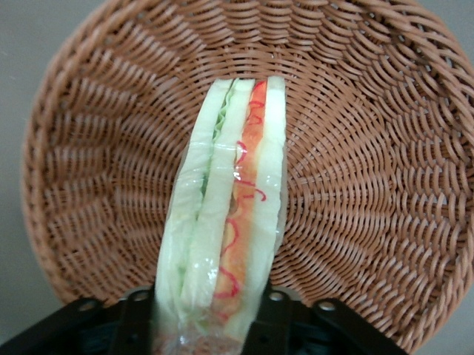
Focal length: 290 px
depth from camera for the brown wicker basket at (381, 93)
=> The camera depth at the brown wicker basket at (381, 93) is 191 mm.
